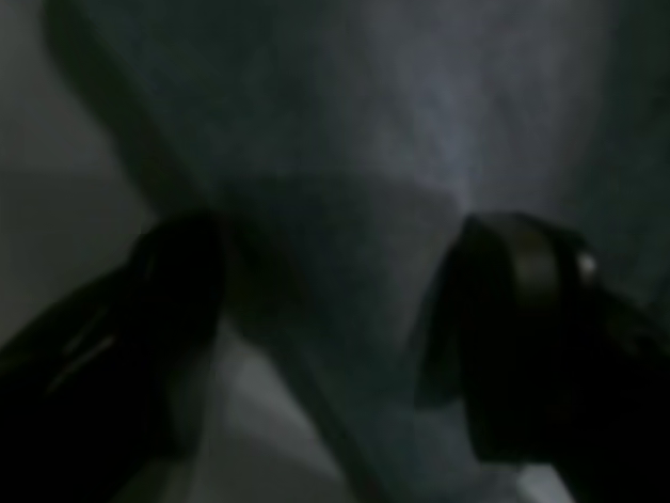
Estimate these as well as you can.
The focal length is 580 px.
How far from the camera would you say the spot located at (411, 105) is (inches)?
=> 4.9 in, roughly.
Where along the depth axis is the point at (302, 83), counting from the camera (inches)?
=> The depth is 4.6 in.
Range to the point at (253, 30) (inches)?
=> It's about 4.5 in away.
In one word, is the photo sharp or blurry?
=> Blurry
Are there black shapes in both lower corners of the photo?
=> Yes, there is a black shape in each lower corner.
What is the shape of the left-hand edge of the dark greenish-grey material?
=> It is a roughly straight diagonal line running from the upper left down towards the lower right.
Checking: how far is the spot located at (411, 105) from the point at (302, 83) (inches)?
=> They're about 0.9 in apart.
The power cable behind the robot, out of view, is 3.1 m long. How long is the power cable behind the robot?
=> 3.1 m
